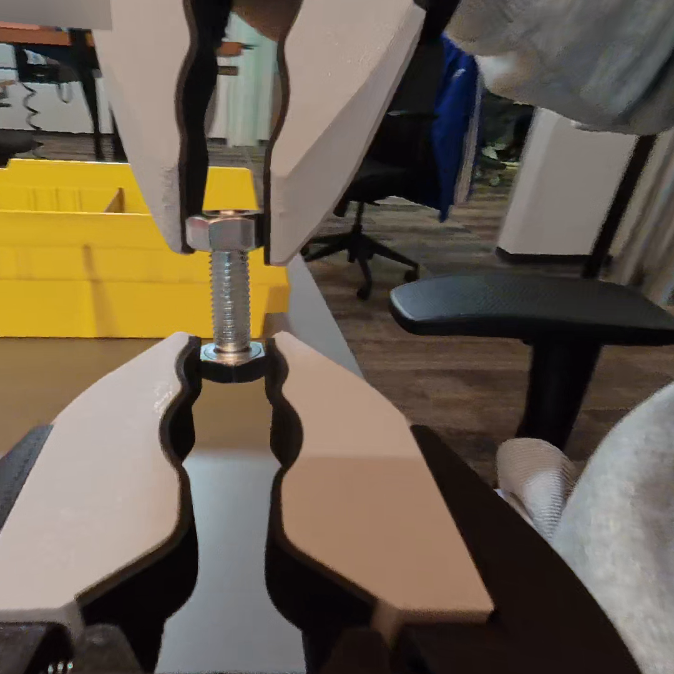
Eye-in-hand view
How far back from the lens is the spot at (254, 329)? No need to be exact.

About 16 in.

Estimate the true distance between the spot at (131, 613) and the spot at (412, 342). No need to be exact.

About 82 in.

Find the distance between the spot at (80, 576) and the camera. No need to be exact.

About 2 in.

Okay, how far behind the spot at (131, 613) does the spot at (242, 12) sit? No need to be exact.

About 4 in.

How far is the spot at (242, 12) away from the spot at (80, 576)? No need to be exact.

About 7 in.

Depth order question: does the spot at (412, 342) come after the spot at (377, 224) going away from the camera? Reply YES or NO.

NO.

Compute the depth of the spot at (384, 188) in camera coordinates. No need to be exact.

About 92 in.

